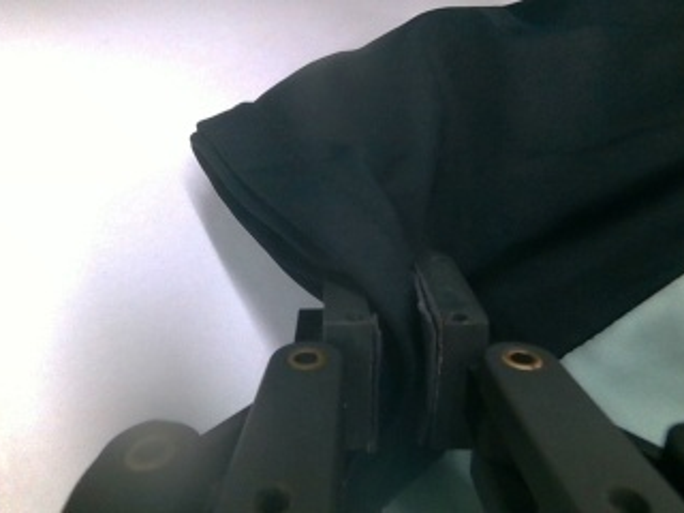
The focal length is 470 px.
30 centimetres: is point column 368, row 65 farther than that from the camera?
no
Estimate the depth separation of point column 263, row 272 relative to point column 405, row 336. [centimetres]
4.4 centimetres behind.
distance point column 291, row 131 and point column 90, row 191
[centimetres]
About 6.9 centimetres, straight-line.
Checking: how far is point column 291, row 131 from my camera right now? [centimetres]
Roughly 12.0 centimetres.
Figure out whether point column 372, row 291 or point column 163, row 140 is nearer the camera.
Point column 372, row 291 is nearer the lens.
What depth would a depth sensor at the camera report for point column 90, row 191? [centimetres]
Looks like 14.2 centimetres.
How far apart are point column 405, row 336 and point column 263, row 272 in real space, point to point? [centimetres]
Best guess: 5.7 centimetres.
